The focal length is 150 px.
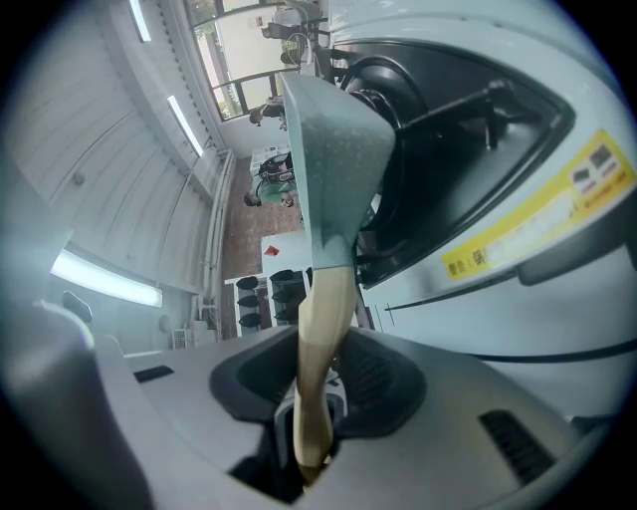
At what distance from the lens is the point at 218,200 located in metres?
2.624

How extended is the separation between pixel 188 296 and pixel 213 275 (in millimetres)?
515

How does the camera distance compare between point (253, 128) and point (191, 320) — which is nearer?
point (191, 320)

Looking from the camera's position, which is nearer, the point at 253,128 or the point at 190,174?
the point at 190,174

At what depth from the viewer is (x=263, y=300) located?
2075 millimetres

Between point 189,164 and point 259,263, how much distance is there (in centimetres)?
218.9

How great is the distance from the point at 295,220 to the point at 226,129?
122.46 inches

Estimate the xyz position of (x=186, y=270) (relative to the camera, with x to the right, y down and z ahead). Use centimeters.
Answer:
(-210.4, 27.6, 194.1)

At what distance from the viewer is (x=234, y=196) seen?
122.27 inches

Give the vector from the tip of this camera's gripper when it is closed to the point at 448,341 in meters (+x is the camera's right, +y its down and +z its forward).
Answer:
(0.179, 0.064, 0.039)

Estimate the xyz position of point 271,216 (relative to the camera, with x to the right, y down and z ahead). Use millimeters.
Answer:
(-935, -721, 2855)

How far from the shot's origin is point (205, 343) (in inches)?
63.92

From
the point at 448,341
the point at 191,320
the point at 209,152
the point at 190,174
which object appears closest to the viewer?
the point at 448,341

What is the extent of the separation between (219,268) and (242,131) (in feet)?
11.206

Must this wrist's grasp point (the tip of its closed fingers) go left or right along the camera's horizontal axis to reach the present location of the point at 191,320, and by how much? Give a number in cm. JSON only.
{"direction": "left", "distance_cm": 179.5}

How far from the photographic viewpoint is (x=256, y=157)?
3.199 metres

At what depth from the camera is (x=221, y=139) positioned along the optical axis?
295.6 cm

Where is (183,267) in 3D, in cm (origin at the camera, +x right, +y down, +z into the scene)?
(-210.8, 22.4, 188.3)

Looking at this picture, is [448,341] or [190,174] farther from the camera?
[190,174]

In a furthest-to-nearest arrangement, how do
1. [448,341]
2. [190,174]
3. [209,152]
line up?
[209,152] > [190,174] > [448,341]

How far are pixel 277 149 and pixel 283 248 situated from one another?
2.979 meters

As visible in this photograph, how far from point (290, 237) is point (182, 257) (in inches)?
70.45

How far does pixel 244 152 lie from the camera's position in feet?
11.413

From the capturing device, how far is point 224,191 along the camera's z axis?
287.9 cm

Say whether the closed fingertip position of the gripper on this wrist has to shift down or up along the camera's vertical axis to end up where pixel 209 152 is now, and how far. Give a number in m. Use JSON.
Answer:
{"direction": "up", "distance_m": 2.500}

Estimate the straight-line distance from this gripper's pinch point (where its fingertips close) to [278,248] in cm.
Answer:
186.1

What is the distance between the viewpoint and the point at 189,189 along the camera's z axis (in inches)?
86.17
